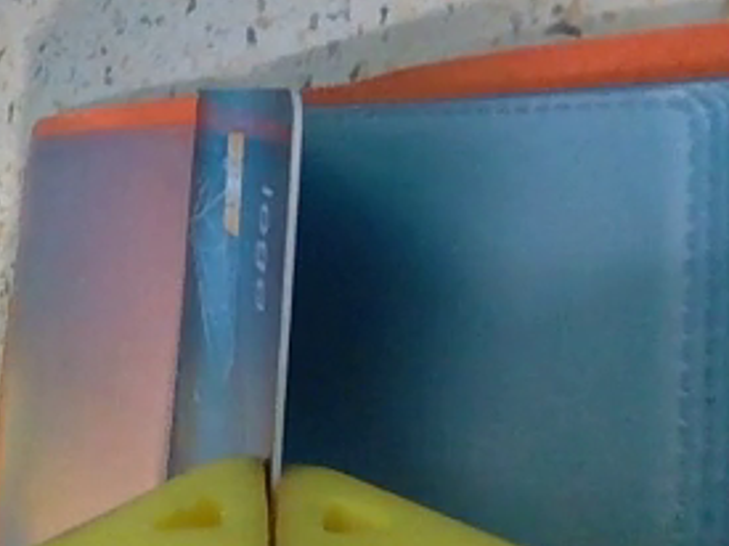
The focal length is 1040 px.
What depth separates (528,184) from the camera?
3.88 inches

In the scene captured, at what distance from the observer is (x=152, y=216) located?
13.9 cm

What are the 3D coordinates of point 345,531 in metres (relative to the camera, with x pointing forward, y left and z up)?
(0.084, 0.002, -0.020)

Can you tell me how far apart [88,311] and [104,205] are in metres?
0.016

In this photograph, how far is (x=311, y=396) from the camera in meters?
0.116

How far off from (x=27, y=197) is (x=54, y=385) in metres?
0.039

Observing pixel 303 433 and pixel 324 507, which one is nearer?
pixel 324 507

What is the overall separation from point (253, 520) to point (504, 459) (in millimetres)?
27

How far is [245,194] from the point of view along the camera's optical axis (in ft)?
0.322

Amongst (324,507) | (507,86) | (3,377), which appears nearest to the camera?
(324,507)

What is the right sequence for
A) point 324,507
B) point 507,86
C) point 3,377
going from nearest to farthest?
point 324,507 < point 507,86 < point 3,377

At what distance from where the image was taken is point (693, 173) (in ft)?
0.285

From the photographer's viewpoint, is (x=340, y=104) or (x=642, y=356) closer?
(x=642, y=356)

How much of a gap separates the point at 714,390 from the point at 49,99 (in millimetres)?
136

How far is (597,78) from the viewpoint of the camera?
9.9 centimetres

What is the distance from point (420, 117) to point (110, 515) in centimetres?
5.2

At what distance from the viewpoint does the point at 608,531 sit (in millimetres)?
91

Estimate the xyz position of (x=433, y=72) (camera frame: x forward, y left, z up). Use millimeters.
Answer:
(117, -8, 23)

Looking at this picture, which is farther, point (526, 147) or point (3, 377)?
point (3, 377)

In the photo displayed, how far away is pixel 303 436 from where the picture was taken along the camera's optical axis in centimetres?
11.6

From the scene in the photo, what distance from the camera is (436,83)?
0.383 ft

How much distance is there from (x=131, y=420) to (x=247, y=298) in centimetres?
4.8

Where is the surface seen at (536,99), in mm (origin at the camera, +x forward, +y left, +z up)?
(99, -16, 17)
